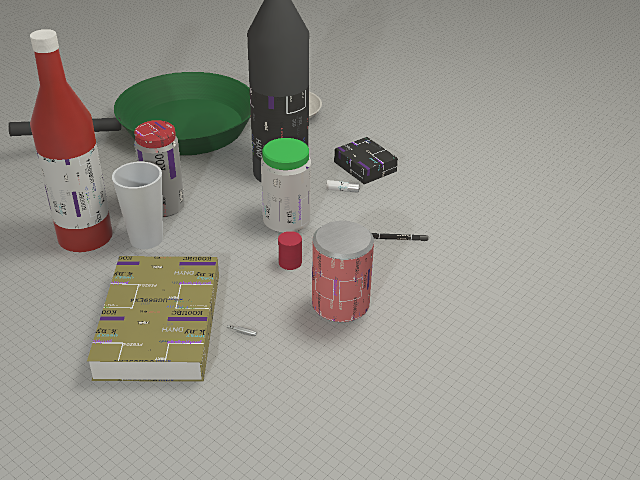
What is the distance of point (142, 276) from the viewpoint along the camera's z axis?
3.306 feet

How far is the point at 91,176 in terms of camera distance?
3.414 ft

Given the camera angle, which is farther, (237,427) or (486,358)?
(486,358)

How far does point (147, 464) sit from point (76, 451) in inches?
3.10

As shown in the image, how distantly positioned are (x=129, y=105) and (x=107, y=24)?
0.43 meters

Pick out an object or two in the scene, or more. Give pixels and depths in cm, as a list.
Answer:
- jar (286, 185): 108.0 cm
- cylinder (290, 250): 105.2 cm

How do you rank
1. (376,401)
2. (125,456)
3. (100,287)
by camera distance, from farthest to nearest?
(100,287)
(376,401)
(125,456)

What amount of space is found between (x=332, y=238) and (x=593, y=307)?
1.170 feet

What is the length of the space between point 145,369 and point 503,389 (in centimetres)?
41.0

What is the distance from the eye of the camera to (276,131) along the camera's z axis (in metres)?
1.17

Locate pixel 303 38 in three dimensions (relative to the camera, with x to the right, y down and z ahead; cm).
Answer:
(-2.3, -28.0, 110.4)

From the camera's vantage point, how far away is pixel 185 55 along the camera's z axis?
1599mm

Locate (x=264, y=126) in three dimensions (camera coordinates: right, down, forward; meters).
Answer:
(-0.082, -0.168, 1.172)

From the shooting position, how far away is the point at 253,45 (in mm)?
1105

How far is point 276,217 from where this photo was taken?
3.662 feet

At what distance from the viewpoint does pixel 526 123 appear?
140.0cm

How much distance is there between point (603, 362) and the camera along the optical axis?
94.6cm

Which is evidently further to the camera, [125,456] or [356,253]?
[356,253]
